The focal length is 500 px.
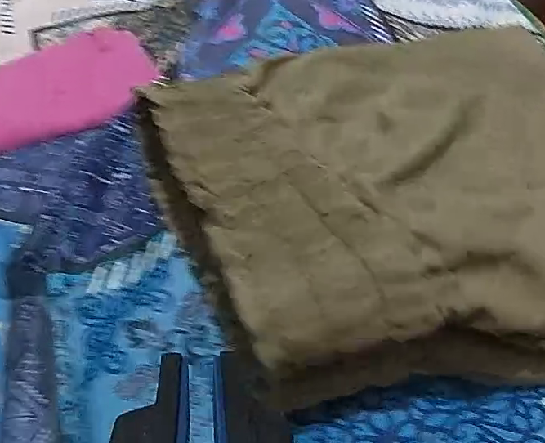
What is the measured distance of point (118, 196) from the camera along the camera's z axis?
271 millimetres

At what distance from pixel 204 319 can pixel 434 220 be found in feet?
0.330

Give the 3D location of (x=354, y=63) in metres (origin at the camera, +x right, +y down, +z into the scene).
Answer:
(0.056, -0.104, 0.318)

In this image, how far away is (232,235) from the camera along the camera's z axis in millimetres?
161

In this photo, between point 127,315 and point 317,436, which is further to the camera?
point 127,315

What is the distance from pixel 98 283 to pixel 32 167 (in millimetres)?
124

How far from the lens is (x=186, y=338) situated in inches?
7.81

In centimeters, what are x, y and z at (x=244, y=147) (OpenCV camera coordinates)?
(-1.1, -2.9, 19.5)

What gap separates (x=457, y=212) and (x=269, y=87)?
0.411 feet

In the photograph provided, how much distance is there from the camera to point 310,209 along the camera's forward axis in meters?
0.165

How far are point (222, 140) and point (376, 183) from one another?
6.3 cm

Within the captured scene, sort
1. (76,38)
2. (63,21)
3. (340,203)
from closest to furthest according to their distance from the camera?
(340,203), (76,38), (63,21)

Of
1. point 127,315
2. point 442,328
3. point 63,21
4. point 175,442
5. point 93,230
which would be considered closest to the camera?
point 175,442

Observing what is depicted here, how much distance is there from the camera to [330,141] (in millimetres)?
199

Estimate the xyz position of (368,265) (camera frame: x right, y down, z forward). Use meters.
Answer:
(0.028, 0.013, 0.146)

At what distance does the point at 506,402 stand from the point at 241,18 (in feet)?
1.161

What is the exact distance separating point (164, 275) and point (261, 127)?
7.8 centimetres

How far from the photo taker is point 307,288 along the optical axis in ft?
0.468

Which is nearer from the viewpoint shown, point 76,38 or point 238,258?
point 238,258

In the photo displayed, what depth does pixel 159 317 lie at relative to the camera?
0.207 m

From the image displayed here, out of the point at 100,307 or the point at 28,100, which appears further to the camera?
the point at 28,100

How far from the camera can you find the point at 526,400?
150mm

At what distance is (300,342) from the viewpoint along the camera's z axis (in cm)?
13.5
